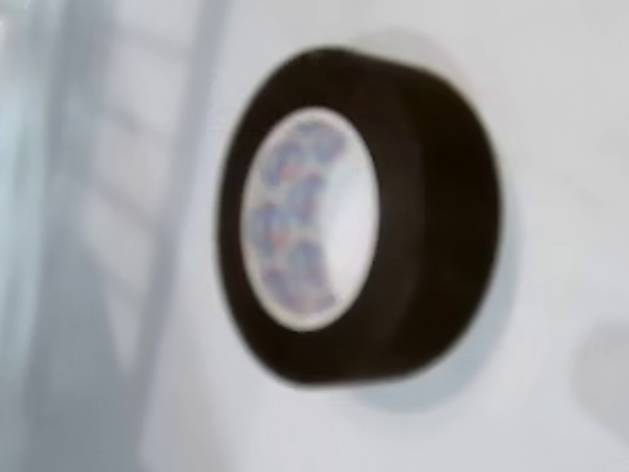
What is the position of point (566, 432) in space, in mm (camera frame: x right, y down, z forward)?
(40, 31, 124)

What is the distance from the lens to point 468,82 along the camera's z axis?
14.3 centimetres

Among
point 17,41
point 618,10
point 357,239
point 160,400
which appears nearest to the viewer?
point 618,10

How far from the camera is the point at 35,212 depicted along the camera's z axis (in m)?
0.370

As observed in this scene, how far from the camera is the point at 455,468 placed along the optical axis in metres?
0.145

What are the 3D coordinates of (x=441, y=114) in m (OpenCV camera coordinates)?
(0.022, -0.021, 0.137)

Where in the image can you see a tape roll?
(359, 212)

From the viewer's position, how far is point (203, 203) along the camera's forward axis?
0.760ft

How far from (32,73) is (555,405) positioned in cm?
31.4

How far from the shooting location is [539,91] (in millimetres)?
130

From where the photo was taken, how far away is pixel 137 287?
271 millimetres

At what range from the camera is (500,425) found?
136mm

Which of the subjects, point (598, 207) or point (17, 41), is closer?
point (598, 207)

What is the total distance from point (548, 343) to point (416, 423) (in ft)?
0.122

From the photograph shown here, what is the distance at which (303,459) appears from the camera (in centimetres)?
18.6

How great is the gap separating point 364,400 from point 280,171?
0.054 metres

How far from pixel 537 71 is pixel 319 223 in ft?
0.225

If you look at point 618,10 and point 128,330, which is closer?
point 618,10
